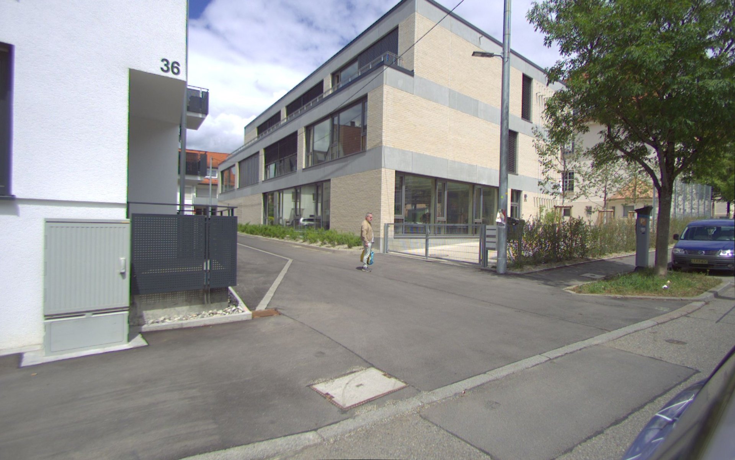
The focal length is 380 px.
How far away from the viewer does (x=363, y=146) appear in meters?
18.6

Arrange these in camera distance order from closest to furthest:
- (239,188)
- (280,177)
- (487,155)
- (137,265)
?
(137,265)
(487,155)
(280,177)
(239,188)

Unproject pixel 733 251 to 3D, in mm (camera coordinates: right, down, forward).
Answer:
(11486, 779, 11771)

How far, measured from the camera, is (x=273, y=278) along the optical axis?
9514 millimetres

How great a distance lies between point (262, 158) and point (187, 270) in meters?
27.5

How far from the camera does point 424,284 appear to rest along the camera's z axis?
890 centimetres

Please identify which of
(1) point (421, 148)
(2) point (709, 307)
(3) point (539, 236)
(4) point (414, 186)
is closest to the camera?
(2) point (709, 307)

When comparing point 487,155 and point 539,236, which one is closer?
point 539,236

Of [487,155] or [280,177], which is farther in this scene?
[280,177]

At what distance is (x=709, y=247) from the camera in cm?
1213

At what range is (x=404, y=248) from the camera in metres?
17.5

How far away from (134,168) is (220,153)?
5802cm

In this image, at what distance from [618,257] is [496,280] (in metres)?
8.56

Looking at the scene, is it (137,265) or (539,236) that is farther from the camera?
(539,236)

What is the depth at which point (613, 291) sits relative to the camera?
26.8 feet

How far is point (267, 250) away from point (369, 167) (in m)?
5.89

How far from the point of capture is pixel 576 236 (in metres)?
13.4

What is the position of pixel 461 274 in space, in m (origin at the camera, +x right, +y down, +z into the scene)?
(2.70, 1.29, 10.44)

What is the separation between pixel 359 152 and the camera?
18.2 m

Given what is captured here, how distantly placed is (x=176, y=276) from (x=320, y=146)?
20.9m

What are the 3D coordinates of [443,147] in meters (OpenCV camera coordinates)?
(4.12, -3.84, 19.27)

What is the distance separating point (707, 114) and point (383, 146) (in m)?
10.7

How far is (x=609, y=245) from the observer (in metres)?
15.7
